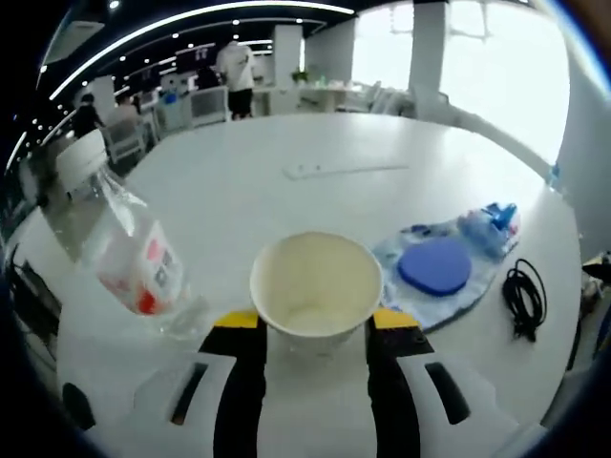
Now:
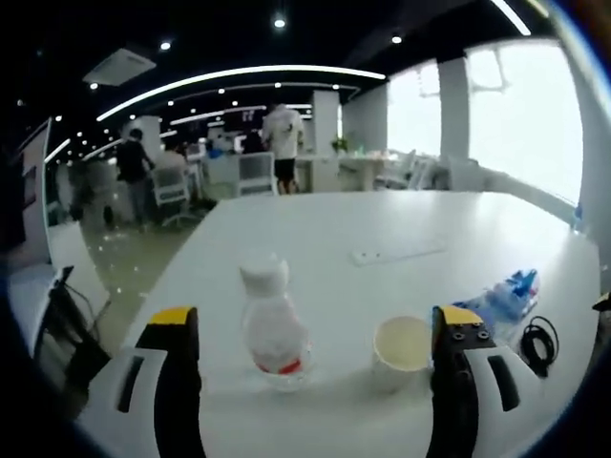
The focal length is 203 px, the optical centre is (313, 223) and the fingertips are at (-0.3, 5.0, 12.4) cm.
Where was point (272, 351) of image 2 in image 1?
[121, 281]
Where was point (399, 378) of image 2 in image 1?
[320, 344]
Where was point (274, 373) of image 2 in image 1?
[140, 313]
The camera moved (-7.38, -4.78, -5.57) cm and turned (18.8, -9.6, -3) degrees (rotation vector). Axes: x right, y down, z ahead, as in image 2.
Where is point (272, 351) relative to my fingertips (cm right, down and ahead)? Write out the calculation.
Same point in image 1: (121, 281)
Lens distortion: too large to triangulate
Depth by eye ≈ 13.0 cm
Right of the camera ≈ -3.1 cm
Down from the camera ≈ 9.8 cm
Offset = (right, down, depth) − fingertips = (-3.1, 9.8, 13.0) − (-0.3, 5.0, 12.4) = (-2.8, 4.8, 0.6) cm
Between the fingers? no
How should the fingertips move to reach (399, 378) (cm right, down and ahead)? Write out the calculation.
Same point in image 1: (320, 344)
Lens distortion: too large to triangulate
Depth by eye ≈ 14.2 cm
Right of the camera ≈ 8.5 cm
Down from the camera ≈ 15.2 cm
Offset = (right, down, depth) − fingertips = (8.5, 15.2, 14.2) − (-0.3, 5.0, 12.4) = (8.8, 10.2, 1.8) cm
Between the fingers? no
